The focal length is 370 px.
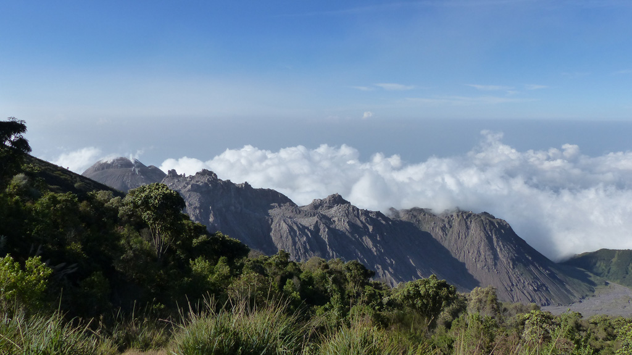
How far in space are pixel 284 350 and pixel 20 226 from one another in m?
16.9

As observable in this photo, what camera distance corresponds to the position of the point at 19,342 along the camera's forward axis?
498 centimetres

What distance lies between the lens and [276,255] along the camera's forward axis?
3703 cm

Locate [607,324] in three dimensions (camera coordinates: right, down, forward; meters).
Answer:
(26.60, 13.40, 33.91)

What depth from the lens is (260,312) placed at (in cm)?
653

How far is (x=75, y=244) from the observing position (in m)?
18.0

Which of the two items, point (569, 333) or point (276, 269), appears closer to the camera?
point (569, 333)

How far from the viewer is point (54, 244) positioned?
1698 cm

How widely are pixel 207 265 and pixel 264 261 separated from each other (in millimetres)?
12362

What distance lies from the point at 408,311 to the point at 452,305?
15.5 metres

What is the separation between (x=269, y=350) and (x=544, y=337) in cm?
1884

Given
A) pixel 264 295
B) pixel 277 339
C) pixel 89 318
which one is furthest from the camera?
pixel 264 295

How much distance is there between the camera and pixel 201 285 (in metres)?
18.2

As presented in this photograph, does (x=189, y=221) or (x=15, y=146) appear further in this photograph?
(x=189, y=221)

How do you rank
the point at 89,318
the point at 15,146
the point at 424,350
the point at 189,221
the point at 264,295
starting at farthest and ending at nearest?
the point at 189,221, the point at 15,146, the point at 264,295, the point at 89,318, the point at 424,350

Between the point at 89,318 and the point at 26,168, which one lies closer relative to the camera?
the point at 89,318

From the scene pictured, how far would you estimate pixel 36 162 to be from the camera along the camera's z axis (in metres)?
54.3

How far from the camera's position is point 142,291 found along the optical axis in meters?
18.1

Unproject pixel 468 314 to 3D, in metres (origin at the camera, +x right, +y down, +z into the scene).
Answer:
(7.99, 7.17, 19.45)

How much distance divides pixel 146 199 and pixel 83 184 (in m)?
36.9

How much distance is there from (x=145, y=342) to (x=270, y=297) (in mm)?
9312

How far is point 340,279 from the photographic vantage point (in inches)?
1253

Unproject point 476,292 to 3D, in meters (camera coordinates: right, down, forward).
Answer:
(22.01, 15.71, 50.88)
